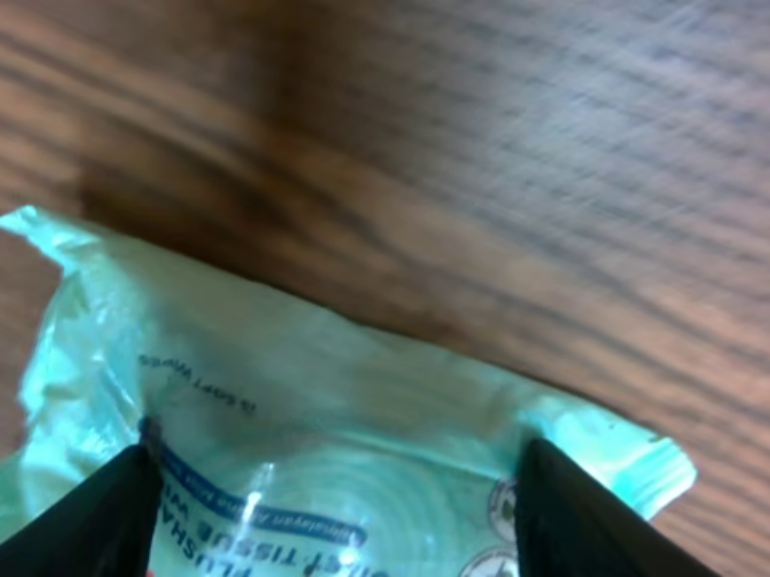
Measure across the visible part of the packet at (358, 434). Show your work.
True span ≈ 14.2 cm
Edge pixels: (22, 382), (689, 486)
Apparent span = √((689 − 22)² + (486 − 382)²) = 675 px
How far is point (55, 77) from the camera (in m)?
0.09
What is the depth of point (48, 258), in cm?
10.5
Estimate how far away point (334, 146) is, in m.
0.09
